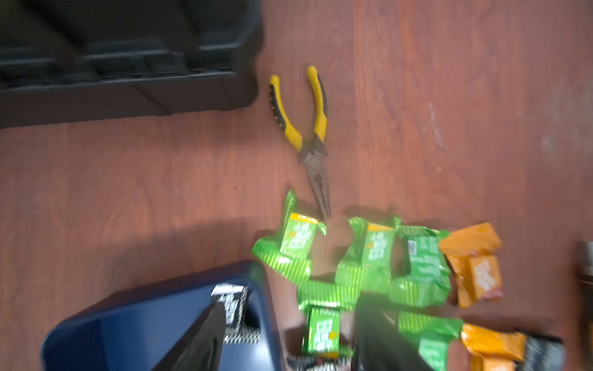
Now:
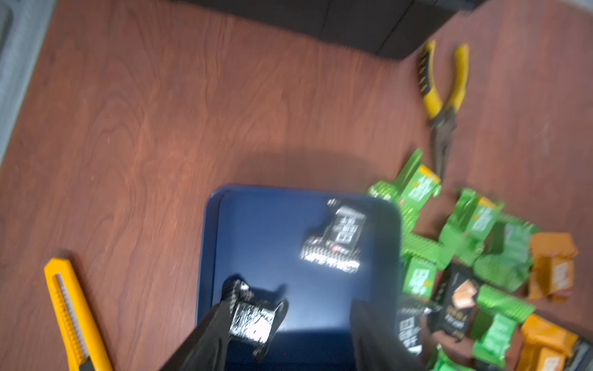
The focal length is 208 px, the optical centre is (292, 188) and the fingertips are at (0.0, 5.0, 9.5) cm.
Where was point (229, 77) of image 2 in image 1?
[77, 183]
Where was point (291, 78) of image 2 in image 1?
[141, 161]
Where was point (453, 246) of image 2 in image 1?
[356, 282]
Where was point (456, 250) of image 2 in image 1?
[361, 285]
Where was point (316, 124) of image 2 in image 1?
[180, 198]
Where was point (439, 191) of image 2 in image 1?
[325, 227]
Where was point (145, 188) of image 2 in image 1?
[20, 324]
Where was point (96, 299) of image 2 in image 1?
out of view
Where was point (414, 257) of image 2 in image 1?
[314, 308]
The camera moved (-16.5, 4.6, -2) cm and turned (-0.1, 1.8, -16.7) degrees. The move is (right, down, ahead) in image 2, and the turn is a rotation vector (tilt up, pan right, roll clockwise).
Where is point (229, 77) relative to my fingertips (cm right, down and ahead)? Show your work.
Same point in image 1: (77, 183)
Lens distortion: small
With the camera's turn undone = (77, 183) rotated by (0.1, -1.8, 16.7) degrees = (74, 118)
Disparity in x = 74 - 229 = -155 px
Pixels from centre = 74 - 292 = -218 px
Depth = (focal length × move right - pixels from centre × move ahead) / disparity = (208 × (-16.5) - (-218) × (-2)) / (-155) = (-3432 - 436) / (-155) = -3868 / (-155) = 25.0 cm
Right of the camera ≈ -7.7 cm
Down from the camera ≈ -12.5 cm
From the fingertips = (right, down, depth) - fingertips = (-7.7, -12.5, 25.0) - (0.0, 5.0, 9.5) = (-7.7, -17.5, 15.5) cm
If I closed now, would that point be between the fingertips? no
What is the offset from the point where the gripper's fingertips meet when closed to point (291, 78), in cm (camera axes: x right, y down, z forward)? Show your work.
Same point in image 1: (141, 161)
Lens distortion: small
With the camera's turn undone = (141, 161) rotated by (0.1, -1.8, 16.7) degrees = (145, 116)
Disparity in x = 145 - 291 = -146 px
Pixels from centre = 145 - 292 = -147 px
Depth = (focal length × move right - pixels from centre × move ahead) / disparity = (208 × (-16.5) - (-147) × (-2)) / (-146) = (-3432 - 294) / (-146) = -3726 / (-146) = 25.5 cm
Right of the camera ≈ -0.2 cm
Down from the camera ≈ -12.7 cm
From the fingertips = (right, down, depth) - fingertips = (-0.2, -12.7, 25.5) - (0.0, 5.0, 9.5) = (-0.2, -17.7, 16.0) cm
If I closed now, would that point be between the fingertips? no
